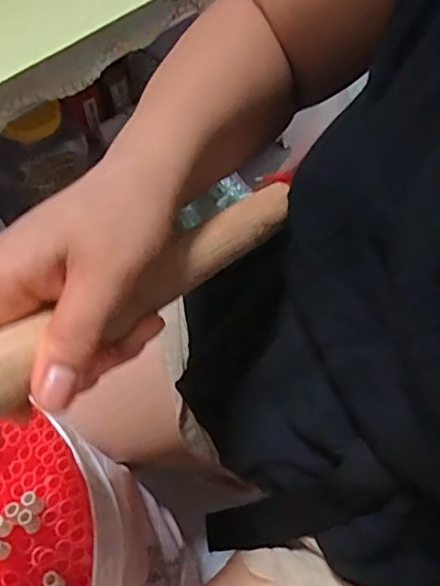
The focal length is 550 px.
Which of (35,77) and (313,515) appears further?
(35,77)

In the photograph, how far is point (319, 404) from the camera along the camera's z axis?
0.341 meters

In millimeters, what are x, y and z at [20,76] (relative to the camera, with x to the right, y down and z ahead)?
(-208, -226, 562)

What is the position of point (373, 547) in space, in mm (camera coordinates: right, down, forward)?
(88, 147, 329)

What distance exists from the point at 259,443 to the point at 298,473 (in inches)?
1.25

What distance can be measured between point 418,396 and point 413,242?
0.241 feet

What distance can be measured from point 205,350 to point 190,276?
0.155 metres

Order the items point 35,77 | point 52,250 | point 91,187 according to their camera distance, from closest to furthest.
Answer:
point 52,250 < point 91,187 < point 35,77

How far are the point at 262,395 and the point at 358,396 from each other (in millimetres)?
89

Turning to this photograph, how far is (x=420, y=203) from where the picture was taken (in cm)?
25.0

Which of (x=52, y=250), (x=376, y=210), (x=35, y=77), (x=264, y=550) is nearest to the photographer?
(x=52, y=250)

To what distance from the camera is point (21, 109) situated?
0.606 metres

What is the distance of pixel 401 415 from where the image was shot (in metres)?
0.277

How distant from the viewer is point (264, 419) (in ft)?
1.206

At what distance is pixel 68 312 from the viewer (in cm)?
21.0

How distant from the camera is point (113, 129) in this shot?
98.8cm

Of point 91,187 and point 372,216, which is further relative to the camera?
point 372,216

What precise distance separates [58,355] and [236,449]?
0.197 metres

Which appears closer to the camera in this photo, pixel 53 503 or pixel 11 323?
pixel 11 323

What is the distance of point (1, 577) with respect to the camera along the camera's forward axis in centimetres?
29.7

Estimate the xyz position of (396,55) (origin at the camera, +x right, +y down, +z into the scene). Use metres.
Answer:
(0.087, -0.118, 0.272)

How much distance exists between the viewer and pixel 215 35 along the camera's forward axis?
0.337m

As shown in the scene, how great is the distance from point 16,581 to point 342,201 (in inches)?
10.59
